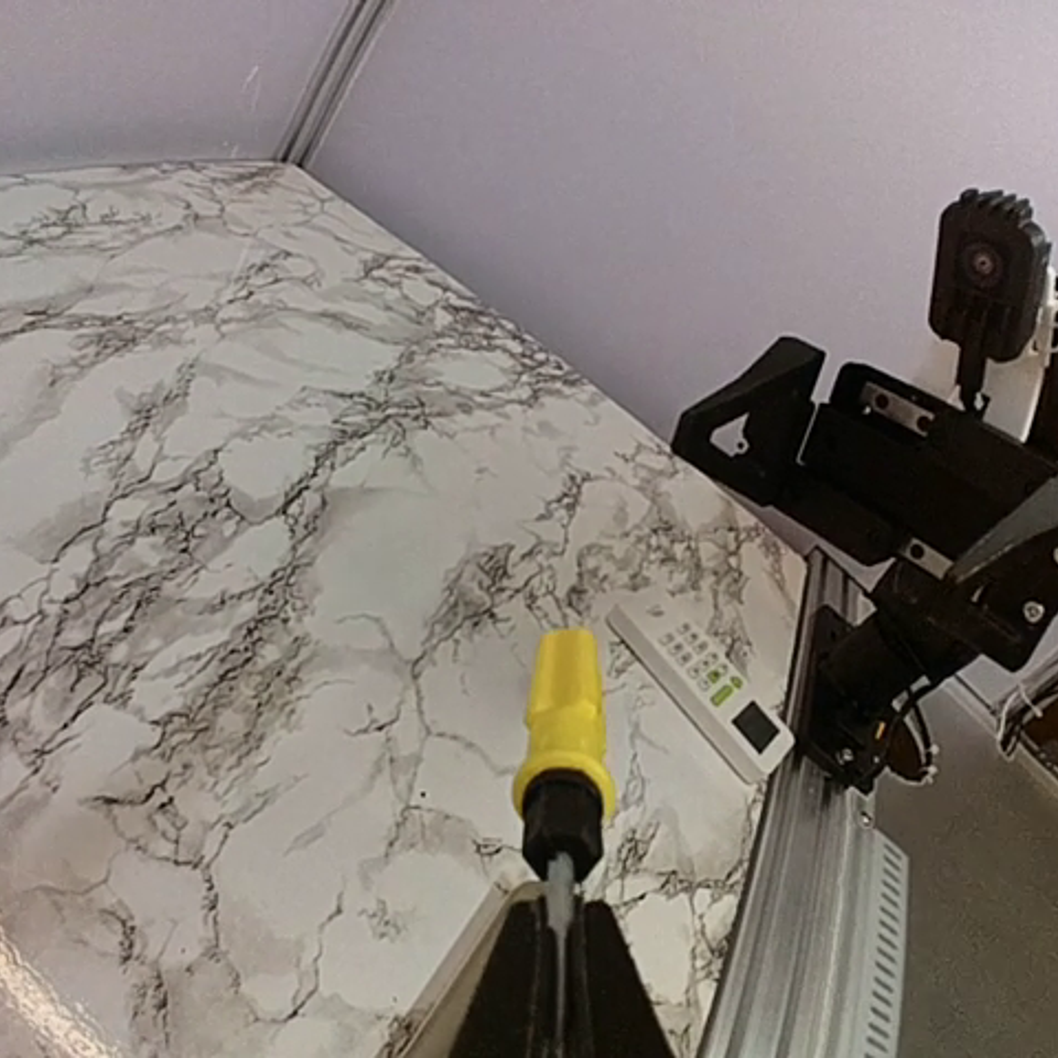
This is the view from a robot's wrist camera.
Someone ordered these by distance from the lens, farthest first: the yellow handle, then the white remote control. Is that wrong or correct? wrong
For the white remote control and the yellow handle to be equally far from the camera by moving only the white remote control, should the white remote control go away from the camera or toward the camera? toward the camera
